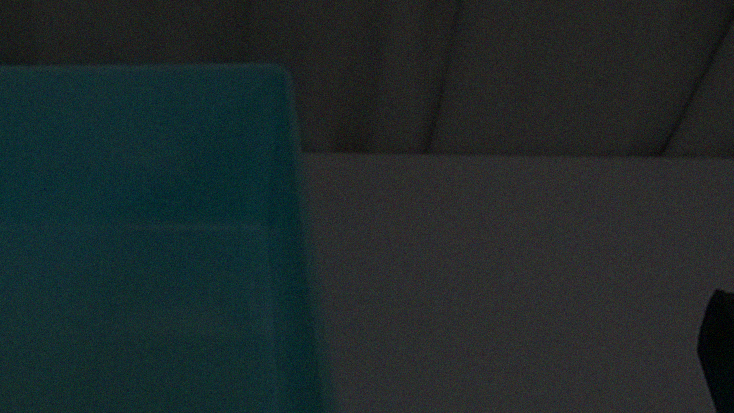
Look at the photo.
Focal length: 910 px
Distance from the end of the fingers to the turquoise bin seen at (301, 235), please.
26.1 centimetres
